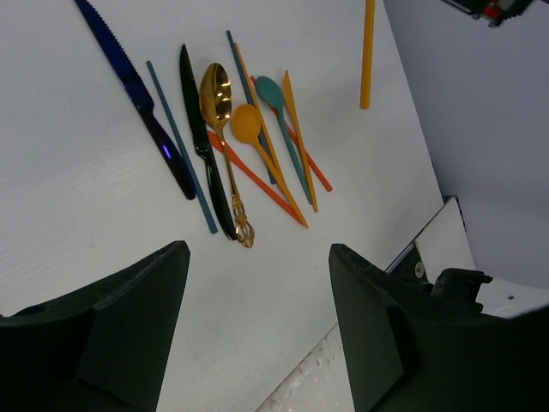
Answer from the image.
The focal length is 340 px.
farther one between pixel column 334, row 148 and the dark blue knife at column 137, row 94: pixel column 334, row 148
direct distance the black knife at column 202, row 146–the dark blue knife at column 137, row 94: 7.9 centimetres
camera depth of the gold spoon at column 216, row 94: 34.6 centimetres
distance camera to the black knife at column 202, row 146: 35.7 centimetres
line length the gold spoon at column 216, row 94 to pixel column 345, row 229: 26.6 centimetres
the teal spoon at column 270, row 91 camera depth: 40.8 centimetres
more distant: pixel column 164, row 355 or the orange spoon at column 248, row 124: the orange spoon at column 248, row 124
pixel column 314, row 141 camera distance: 46.2 centimetres
